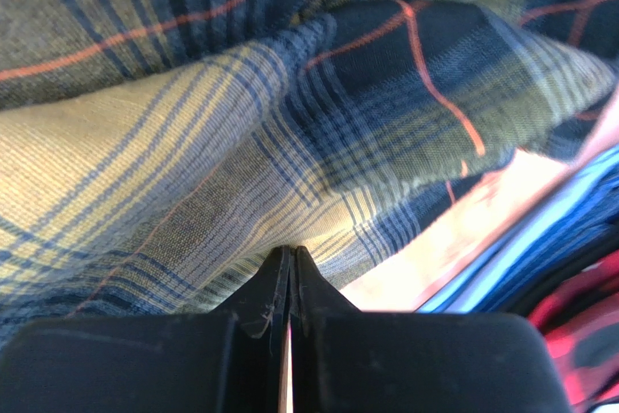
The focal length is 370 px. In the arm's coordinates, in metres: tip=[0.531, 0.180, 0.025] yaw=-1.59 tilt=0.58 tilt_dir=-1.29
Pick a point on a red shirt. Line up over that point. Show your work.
Red shirt: pixel (608, 335)
Where the gripper would land: (283, 241)
Error right in the image ~ 0.181 m
Error up in the image ~ -0.108 m
Image right, in the arm's axes = (cos(yaw), sin(yaw)) = (cos(-1.59), sin(-1.59)) = (-0.019, -1.000)
Image up, in the arm's axes = (-sin(yaw), cos(yaw)) = (1.000, -0.019)
Move = error right * image right + error up * image up = 0.181 * (-0.019, -1.000) + (-0.108) * (1.000, -0.019) = (-0.111, -0.179) m
Target = tip + move = (0.531, 0.180) + (-0.111, -0.179) = (0.420, 0.001) m
Distance to move = sqrt((-0.111)**2 + (-0.179)**2) = 0.211 m
Lined up before moving (within 0.02 m)? 0.211 >= 0.02, so no
